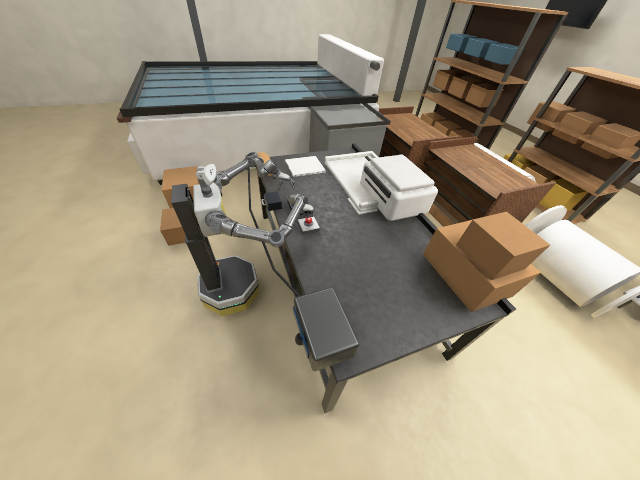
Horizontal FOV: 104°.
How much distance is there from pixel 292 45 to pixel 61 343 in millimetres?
7237

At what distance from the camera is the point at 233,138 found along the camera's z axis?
3637 mm

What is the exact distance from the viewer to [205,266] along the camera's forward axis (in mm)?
2038

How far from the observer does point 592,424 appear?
196.8cm

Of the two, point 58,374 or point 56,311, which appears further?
point 56,311

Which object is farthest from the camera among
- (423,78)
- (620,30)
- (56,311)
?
(423,78)

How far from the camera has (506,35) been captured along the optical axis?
4.124 meters

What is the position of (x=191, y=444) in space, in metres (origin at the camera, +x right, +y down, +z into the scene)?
(-0.887, 1.412, 1.730)

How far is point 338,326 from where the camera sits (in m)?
1.311

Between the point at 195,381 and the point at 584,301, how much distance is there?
373.2 centimetres

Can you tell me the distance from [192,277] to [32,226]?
7.265 ft

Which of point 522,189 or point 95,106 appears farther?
point 95,106

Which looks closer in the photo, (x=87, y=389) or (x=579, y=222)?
(x=87, y=389)

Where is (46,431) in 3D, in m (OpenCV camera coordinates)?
(-1.887, 1.321, 1.728)

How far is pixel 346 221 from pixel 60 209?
3774 millimetres

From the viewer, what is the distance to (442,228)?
175.8 cm

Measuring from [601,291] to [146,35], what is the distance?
845.5 cm

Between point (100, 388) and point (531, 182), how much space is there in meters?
4.766

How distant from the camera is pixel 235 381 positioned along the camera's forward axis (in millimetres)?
2015

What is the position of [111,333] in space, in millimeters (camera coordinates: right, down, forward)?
(-1841, 826, 2212)

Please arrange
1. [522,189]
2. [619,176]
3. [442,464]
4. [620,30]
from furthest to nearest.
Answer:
[620,30] > [619,176] > [522,189] > [442,464]

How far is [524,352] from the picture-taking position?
2335 mm

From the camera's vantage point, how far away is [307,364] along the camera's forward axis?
84.21 inches
